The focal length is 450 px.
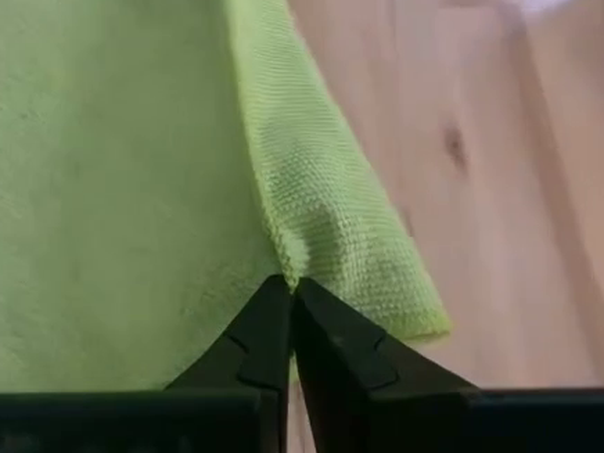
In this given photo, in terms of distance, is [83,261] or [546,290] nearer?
[83,261]

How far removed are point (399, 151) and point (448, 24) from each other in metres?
0.069

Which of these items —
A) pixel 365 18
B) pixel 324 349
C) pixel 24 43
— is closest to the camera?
pixel 324 349

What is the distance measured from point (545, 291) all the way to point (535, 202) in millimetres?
37

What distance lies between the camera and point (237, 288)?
166 millimetres

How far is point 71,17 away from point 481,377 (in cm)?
21.8

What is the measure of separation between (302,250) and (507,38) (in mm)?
162

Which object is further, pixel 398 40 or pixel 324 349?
pixel 398 40

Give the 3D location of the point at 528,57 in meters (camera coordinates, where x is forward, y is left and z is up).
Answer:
(0.214, -0.103, 0.078)

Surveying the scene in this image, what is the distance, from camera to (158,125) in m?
0.174

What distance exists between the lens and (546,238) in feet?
0.646

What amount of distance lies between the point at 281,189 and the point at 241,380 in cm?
7.1

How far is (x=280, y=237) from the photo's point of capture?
120 mm

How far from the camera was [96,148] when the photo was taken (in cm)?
16.7

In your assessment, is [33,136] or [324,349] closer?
[324,349]

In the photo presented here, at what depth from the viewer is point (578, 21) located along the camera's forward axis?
224mm

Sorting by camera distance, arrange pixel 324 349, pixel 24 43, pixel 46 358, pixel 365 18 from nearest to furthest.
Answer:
pixel 324 349
pixel 46 358
pixel 24 43
pixel 365 18

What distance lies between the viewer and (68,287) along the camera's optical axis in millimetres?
156

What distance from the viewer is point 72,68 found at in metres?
0.172

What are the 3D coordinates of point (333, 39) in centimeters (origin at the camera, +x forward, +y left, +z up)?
(19.8, -1.3, 8.2)

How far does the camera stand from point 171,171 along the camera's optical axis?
0.171 m

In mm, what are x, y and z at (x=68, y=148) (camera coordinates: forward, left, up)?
(165, 90, 30)

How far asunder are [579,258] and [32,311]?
0.216 m
